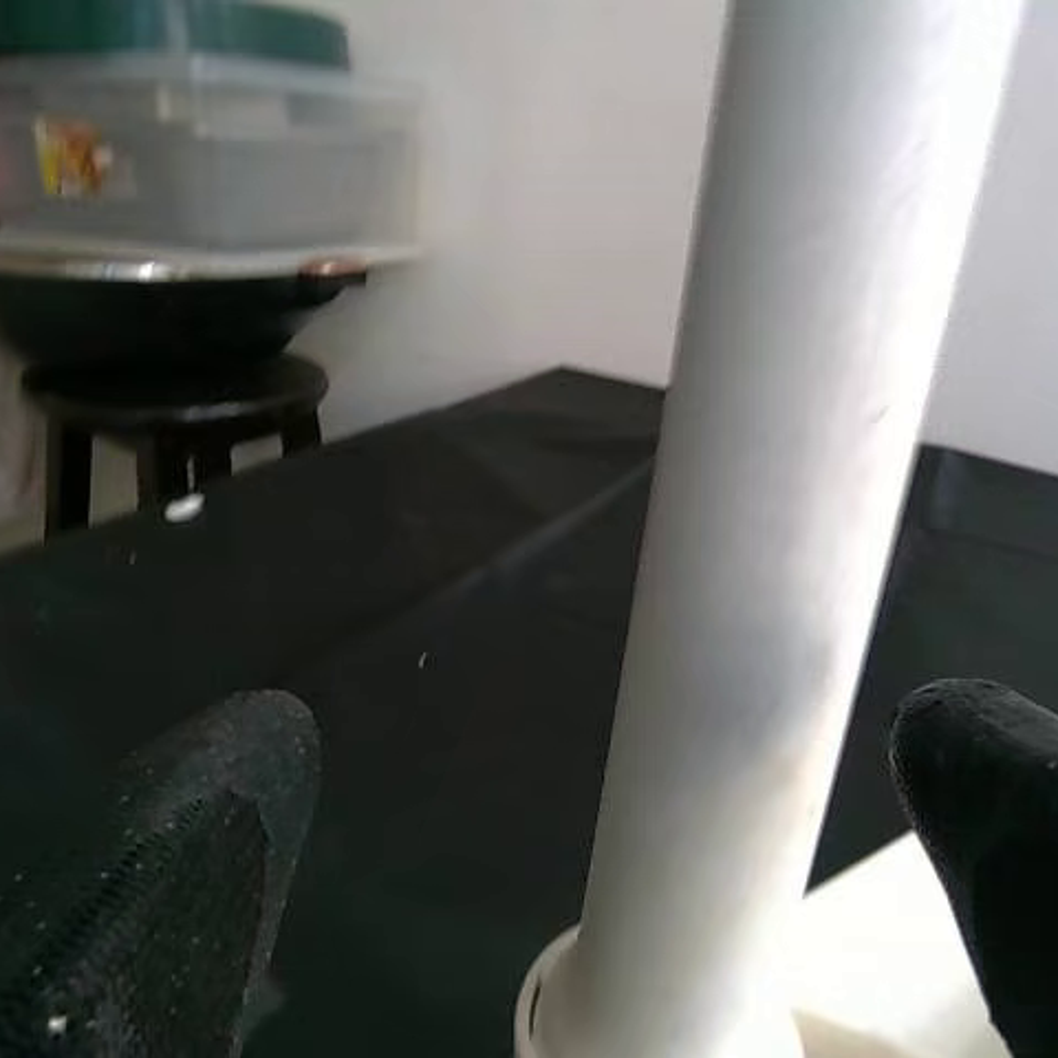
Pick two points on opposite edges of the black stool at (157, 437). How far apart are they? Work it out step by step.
Actual size ≈ 25.3 cm
Endpoints: (46, 453), (319, 414)
Size in the image = √((319 - 46)² + (453 - 414)²) = 276 px
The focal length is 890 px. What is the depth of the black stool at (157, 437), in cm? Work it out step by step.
Distance from the camera = focal length · actual size / size in the image = 890 · 25.3 / 276 = 81.6 cm
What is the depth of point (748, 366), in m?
0.097
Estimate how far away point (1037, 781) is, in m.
0.076
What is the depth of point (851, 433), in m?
0.097
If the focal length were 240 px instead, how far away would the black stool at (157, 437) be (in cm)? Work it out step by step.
Distance from the camera = focal length · actual size / size in the image = 240 · 25.3 / 276 = 22.0 cm
